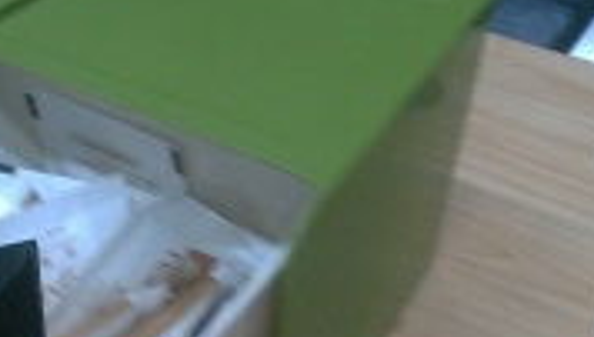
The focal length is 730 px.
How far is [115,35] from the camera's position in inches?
8.63

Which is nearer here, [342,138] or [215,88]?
[342,138]

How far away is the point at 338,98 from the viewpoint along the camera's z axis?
0.194 m

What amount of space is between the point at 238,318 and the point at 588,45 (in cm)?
166.4

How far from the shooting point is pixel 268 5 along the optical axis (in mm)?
238

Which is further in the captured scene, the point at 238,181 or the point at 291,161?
the point at 238,181

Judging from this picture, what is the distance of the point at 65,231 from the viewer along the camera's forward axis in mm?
193

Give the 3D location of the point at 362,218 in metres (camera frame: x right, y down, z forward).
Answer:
(0.017, 0.014, 0.195)

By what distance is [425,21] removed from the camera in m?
0.231

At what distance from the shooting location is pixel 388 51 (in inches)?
8.49

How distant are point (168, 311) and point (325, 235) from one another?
5.0cm

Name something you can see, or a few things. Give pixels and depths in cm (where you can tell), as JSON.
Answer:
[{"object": "green lid", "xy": [211, 18], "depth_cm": 23.0}, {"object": "packets", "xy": [45, 261]}]

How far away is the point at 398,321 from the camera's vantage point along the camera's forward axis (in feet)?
0.970

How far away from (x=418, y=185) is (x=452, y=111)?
28 millimetres

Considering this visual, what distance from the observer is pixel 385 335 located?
0.930 feet

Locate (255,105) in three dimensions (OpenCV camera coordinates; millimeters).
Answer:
(-11, -16, 191)

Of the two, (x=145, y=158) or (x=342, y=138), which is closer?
(x=342, y=138)

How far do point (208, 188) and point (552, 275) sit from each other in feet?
0.578
